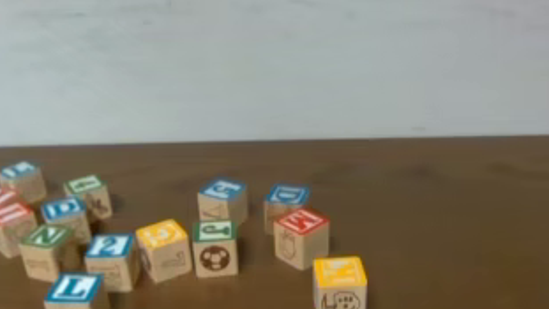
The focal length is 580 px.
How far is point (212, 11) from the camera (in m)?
0.560
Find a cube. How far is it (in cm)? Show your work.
Position in the image: (76, 306)
Edge pixels: (46, 307), (108, 307)
Apparent size = 108 - 46 = 62 px
Actual size: about 3.7 cm
Distance = focal length * actual size / apparent size = 580 * 3.7 / 62 = 34.6 cm
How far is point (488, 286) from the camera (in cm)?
38.4
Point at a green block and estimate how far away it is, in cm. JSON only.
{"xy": [214, 230], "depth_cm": 40.7}
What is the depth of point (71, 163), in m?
0.604
